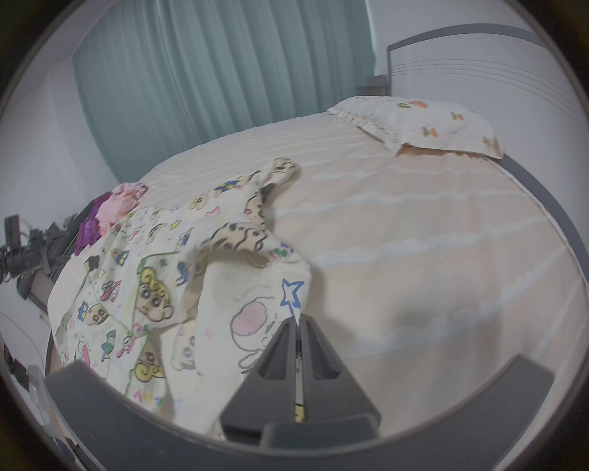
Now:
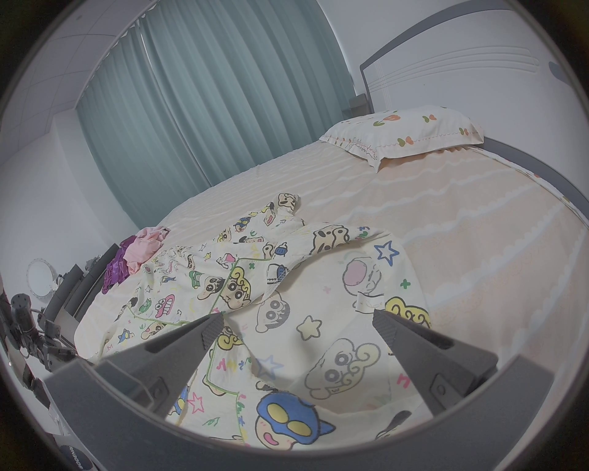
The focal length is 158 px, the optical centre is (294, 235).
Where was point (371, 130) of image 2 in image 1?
[393, 110]
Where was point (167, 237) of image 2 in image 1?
[144, 196]
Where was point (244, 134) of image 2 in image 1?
[246, 93]
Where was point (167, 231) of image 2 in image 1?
[145, 188]
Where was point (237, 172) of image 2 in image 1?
[232, 132]
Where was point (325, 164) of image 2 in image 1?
[333, 136]
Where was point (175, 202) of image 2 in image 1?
[162, 158]
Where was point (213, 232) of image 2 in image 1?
[191, 195]
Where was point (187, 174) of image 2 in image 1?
[178, 128]
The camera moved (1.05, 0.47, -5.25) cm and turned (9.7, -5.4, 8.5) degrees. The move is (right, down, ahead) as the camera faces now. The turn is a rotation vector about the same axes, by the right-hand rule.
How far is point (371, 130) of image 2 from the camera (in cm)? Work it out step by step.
In image 1: (393, 110)
Lens distortion: too large to triangulate
Estimated depth ≈ 34.2 cm
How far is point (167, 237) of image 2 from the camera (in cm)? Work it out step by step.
In image 1: (144, 196)
Lens distortion: too large to triangulate
Estimated depth ≈ 59.4 cm
